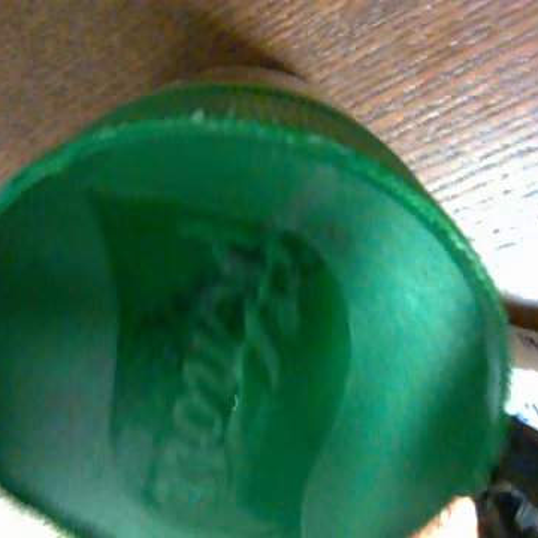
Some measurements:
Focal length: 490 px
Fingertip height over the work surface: 55 mm.
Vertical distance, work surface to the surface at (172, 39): 0 mm.
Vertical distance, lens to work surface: 129 mm.
